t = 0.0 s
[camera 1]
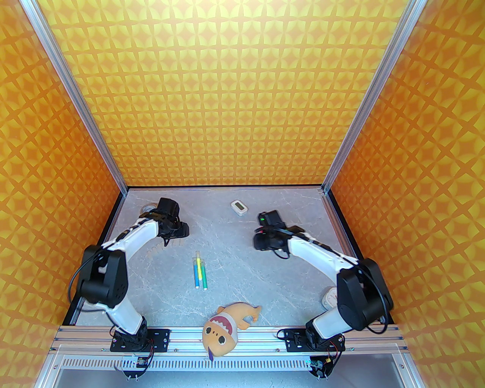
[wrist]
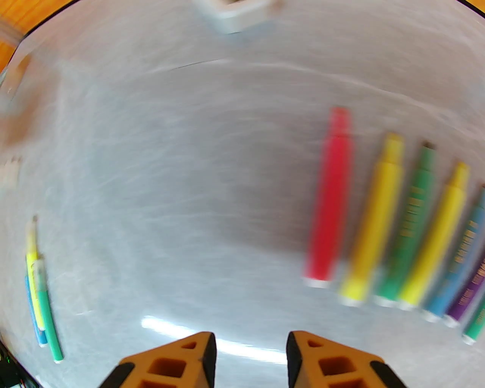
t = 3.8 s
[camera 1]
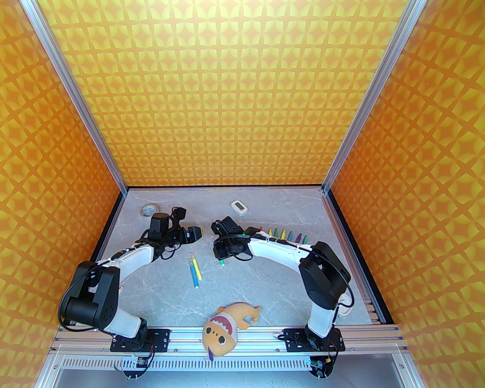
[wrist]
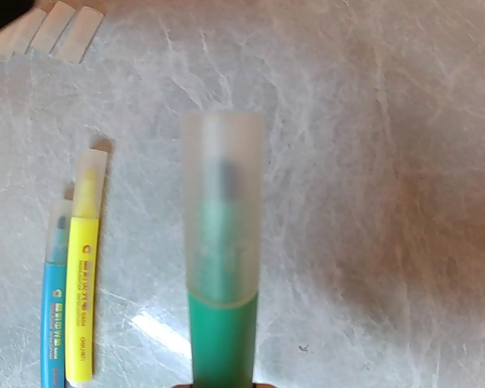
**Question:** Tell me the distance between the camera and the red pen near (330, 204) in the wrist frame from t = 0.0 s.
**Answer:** 153 millimetres

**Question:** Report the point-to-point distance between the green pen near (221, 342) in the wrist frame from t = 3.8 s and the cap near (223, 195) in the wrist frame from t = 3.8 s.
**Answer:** 28 millimetres

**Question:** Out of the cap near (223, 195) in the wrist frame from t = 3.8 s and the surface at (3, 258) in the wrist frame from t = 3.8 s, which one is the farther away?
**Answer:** The surface at (3, 258) in the wrist frame from t = 3.8 s

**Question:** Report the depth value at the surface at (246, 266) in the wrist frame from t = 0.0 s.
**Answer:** 172 millimetres

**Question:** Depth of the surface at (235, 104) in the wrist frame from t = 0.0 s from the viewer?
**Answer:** 181 millimetres

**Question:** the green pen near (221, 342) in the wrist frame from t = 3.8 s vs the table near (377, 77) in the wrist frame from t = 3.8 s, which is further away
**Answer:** The table

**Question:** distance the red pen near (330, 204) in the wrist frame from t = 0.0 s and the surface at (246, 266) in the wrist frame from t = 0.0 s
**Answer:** 69 millimetres

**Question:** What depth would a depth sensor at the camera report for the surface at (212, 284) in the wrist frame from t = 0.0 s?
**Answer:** 176 millimetres

